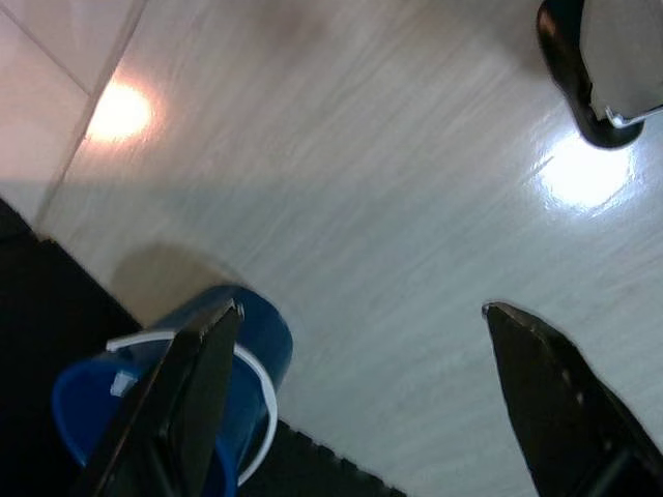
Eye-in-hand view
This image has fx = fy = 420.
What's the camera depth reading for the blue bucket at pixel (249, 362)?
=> Approx. 19.8 inches.
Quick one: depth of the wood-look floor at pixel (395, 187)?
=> Approx. 20.8 inches.
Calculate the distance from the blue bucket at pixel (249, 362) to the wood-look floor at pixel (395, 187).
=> Approx. 10.9 inches.
